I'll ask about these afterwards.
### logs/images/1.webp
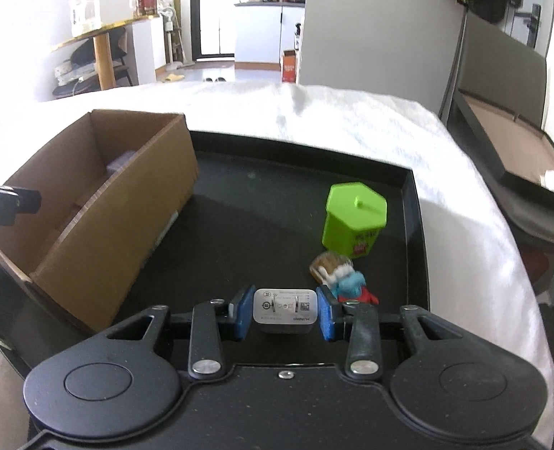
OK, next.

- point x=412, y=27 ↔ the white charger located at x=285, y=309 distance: 152.1 cm
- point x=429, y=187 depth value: 30.5 cm
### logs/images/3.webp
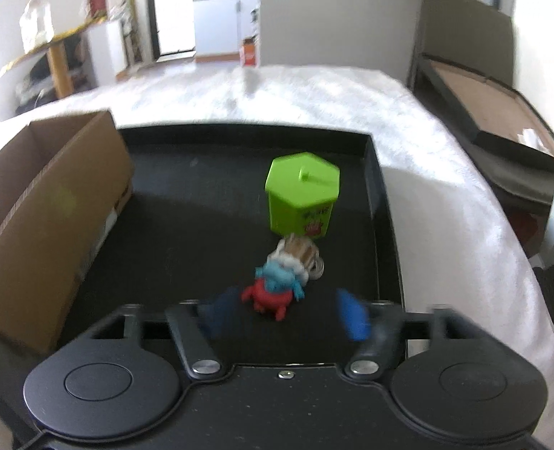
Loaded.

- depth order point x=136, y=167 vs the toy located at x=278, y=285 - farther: point x=136, y=167
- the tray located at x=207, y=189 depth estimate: 23.6 cm
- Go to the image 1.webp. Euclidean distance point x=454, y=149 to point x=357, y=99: 24.3 cm
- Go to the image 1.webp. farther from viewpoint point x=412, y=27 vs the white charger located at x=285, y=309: point x=412, y=27
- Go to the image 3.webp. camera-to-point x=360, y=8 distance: 97.6 cm
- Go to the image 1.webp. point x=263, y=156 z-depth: 31.4 cm
